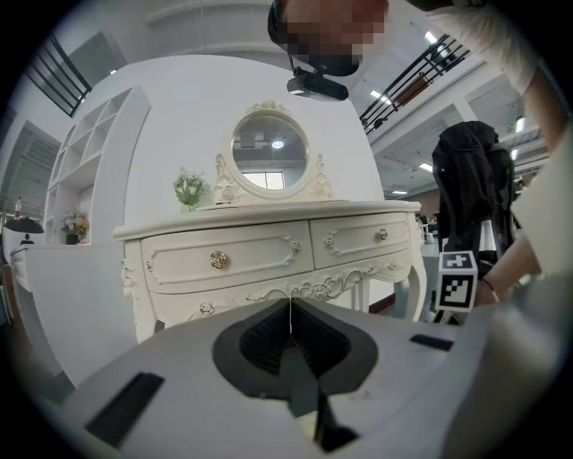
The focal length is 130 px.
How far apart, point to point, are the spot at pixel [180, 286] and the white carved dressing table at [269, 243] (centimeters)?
20.8 cm
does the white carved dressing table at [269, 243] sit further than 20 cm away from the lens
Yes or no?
Yes
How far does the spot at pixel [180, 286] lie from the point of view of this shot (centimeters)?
21.6 cm
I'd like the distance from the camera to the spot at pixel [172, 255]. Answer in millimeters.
218 mm
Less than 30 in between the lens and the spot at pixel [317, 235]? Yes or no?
Yes
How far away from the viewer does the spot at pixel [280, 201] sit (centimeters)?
70.6 cm
